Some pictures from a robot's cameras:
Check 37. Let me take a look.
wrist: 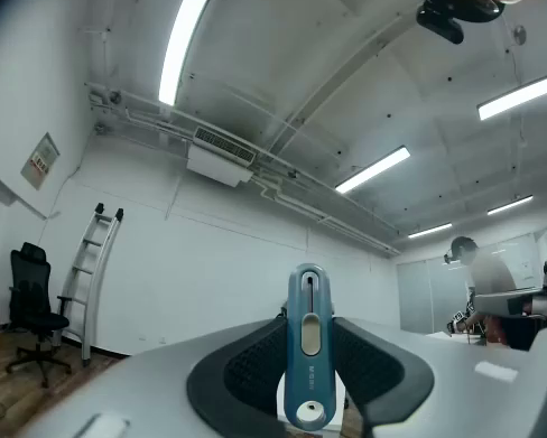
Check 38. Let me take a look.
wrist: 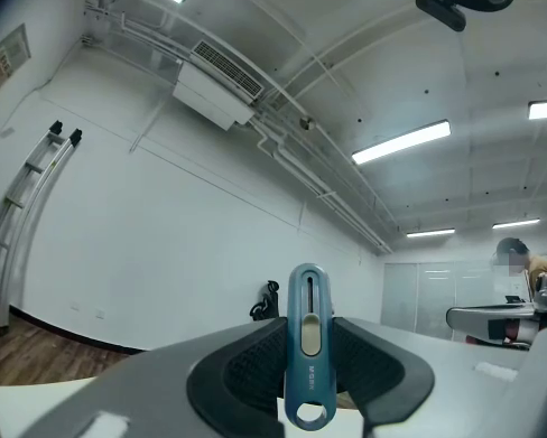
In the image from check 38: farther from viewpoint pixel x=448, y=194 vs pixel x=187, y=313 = pixel x=448, y=194
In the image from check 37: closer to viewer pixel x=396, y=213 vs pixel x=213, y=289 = pixel x=213, y=289
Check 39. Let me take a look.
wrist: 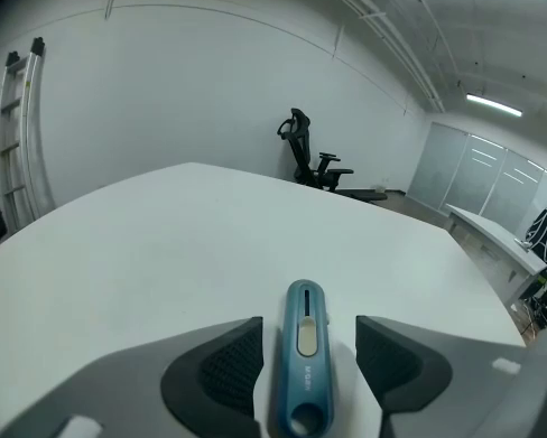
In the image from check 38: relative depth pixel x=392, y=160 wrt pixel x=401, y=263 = -2.7 ft
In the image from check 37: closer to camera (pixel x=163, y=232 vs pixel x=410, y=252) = pixel x=163, y=232
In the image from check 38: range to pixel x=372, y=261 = 8.3 ft
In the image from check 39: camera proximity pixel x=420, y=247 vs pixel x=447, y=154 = pixel x=420, y=247
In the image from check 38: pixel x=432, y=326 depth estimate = 4.8 ft
